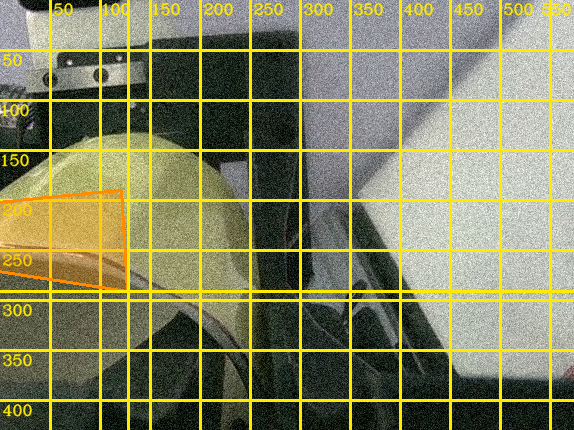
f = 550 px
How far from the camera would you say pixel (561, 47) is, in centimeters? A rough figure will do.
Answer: roughly 58 cm
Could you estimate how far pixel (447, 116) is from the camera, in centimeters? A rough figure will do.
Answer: roughly 67 cm
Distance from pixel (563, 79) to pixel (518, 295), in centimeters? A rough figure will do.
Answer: roughly 23 cm
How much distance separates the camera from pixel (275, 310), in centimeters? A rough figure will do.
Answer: roughly 12 cm
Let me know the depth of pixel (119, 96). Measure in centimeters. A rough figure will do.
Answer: roughly 23 cm
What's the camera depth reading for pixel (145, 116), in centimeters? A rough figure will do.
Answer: roughly 23 cm
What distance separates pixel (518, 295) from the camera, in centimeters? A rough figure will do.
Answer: roughly 49 cm
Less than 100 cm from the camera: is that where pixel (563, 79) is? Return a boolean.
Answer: true
